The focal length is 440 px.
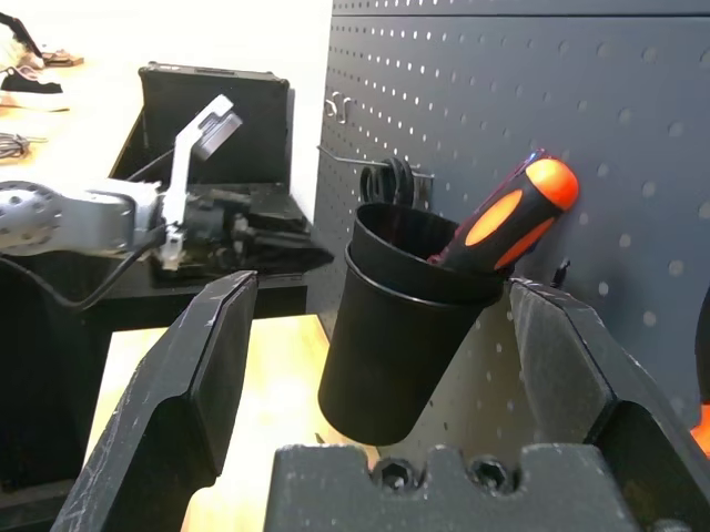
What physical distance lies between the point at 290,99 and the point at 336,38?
3.252ft

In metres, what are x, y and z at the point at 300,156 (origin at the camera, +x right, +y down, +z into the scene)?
(-0.155, -0.343, 1.406)

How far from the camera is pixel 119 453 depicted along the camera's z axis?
0.217ft

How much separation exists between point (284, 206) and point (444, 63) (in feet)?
3.638

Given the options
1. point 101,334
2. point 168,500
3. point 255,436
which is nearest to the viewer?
point 168,500

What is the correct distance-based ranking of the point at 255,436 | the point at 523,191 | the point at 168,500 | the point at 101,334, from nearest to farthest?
the point at 168,500, the point at 523,191, the point at 255,436, the point at 101,334

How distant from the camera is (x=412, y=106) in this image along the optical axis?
0.370m

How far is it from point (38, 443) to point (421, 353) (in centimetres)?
104.4

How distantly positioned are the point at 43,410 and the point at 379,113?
0.910 meters

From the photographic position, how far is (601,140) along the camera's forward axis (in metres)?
0.201

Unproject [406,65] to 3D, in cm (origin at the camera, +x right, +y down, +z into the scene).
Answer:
(5.0, -17.0, 37.5)

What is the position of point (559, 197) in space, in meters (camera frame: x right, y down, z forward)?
(0.079, -0.025, 0.164)

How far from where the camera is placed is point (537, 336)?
108mm

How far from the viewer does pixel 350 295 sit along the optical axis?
0.220 metres

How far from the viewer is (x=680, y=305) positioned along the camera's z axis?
0.561ft

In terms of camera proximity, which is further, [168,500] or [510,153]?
[510,153]

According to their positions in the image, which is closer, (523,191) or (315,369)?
(523,191)

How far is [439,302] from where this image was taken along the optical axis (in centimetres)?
19.3

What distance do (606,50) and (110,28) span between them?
1.857 metres

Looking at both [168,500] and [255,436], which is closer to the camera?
[168,500]

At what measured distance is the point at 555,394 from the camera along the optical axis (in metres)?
0.097

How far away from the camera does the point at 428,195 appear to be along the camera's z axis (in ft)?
1.143

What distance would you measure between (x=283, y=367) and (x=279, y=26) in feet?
4.658
